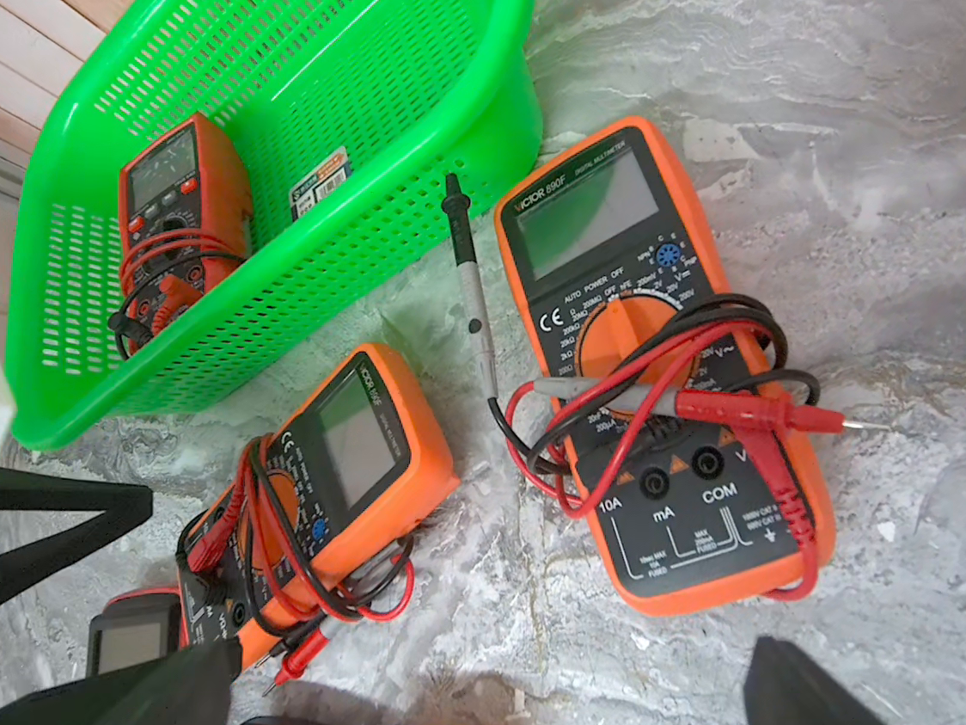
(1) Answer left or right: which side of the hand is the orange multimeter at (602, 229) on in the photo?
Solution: Right
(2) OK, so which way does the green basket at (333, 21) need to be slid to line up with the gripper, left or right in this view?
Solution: Right
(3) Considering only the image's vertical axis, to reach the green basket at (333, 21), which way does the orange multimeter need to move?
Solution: Up
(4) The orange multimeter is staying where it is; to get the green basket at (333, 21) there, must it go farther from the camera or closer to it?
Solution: Closer
